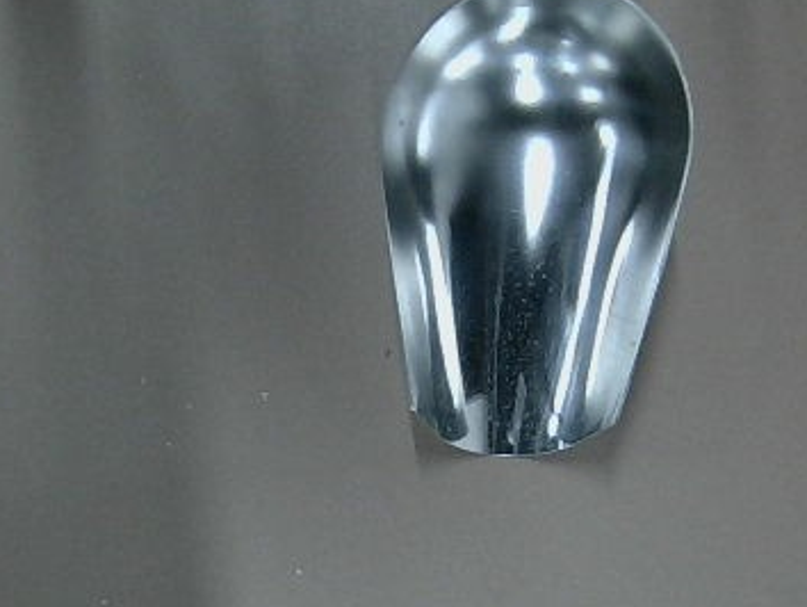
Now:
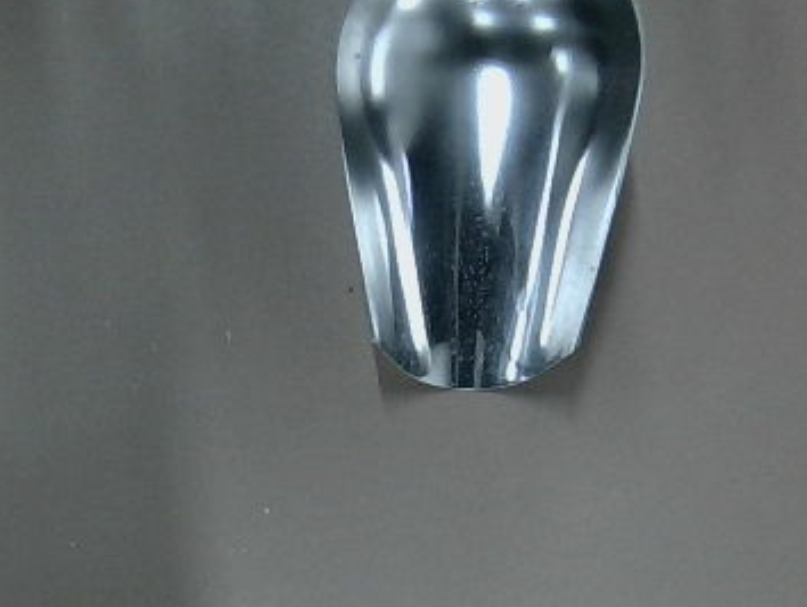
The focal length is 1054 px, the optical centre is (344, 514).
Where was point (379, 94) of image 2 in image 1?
[424, 159]
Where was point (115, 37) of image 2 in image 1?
[156, 93]
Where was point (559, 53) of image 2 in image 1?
[604, 124]
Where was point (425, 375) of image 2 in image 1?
[461, 440]
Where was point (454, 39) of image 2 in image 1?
[500, 108]
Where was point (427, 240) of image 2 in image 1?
[467, 306]
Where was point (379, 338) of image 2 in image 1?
[417, 405]
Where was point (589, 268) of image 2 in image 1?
[631, 341]
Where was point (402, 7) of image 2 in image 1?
[449, 76]
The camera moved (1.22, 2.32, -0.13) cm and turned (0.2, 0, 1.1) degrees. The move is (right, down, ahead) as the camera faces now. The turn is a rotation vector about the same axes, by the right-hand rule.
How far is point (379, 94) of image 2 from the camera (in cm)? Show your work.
In image 1: (424, 159)
Lens distortion: small
Corrected for the turn = (424, 159) rotated by (-0.2, 0, -1.1) degrees = (417, 162)
Disparity in y = 162 - 94 = 68 px
Pixels from centre = 162 - 514 = -352 px
Depth = (focal length * move down - pixels from centre * move ahead) / disparity = (1054 * 2.32 - (-352) * (-0.13)) / 68 = (2445.28 - 45.76) / 68 = 2399.52 / 68 = 35.3 cm
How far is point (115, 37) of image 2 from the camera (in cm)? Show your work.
In image 1: (156, 93)
Lens distortion: small
Corrected for the turn = (156, 93) rotated by (-0.2, 0, -1.1) degrees = (148, 101)
Disparity in y = 101 - 37 = 64 px
Pixels from centre = 101 - 514 = -413 px
Depth = (focal length * move down - pixels from centre * move ahead) / disparity = (1054 * 2.32 - (-413) * (-0.13)) / 64 = (2445.28 - 53.69) / 64 = 2391.59 / 64 = 37.4 cm
